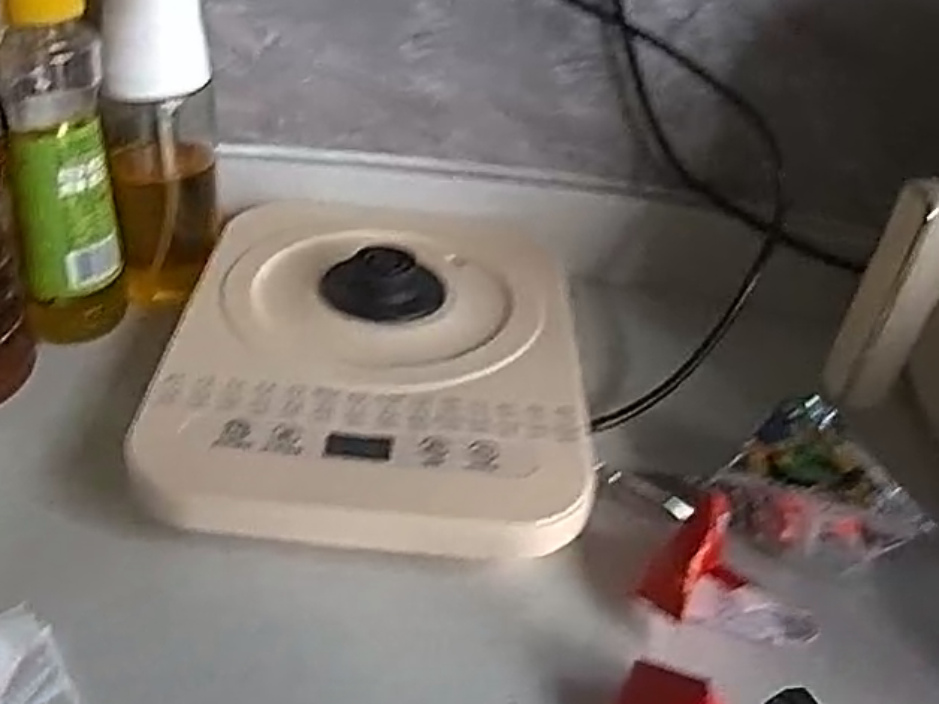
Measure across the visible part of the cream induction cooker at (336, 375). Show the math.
Actual size: about 17.1 cm
Endpoints: (163, 358), (585, 400)
Size in the image = sqrt((585 - 163)^2 + (400 - 358)^2) = 424 px
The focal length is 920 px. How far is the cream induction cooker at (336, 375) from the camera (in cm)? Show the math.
Depth = focal length * actual size / size in the image = 920 * 17.1 / 424 = 37.1 cm
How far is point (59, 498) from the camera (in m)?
0.34
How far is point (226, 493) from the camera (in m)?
0.31
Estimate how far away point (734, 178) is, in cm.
45.9
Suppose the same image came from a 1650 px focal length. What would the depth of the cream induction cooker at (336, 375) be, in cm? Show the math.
Depth = focal length * actual size / size in the image = 1650 * 17.1 / 424 = 66.5 cm
